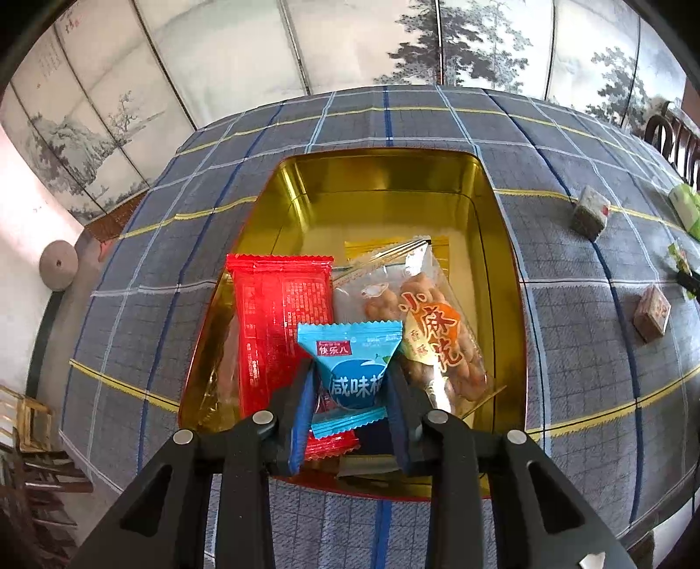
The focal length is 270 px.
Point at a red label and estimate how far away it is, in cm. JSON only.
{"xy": [324, 346], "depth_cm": 10.7}
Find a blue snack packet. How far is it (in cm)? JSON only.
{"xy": [351, 354], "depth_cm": 10.4}
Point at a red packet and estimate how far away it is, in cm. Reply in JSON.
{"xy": [280, 293], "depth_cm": 13.7}
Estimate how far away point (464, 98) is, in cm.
35.2
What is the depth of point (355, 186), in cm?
24.0
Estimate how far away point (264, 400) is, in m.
0.115
